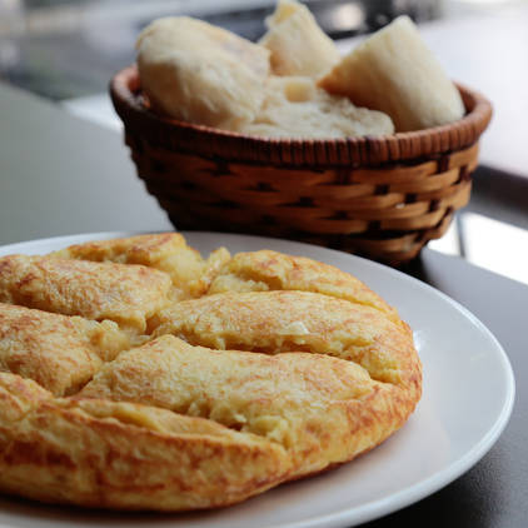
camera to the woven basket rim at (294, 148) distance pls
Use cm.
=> 70.0 centimetres
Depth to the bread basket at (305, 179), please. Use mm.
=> 710 millimetres
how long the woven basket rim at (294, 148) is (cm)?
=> 17.4 centimetres
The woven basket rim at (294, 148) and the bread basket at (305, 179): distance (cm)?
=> 1.9 centimetres
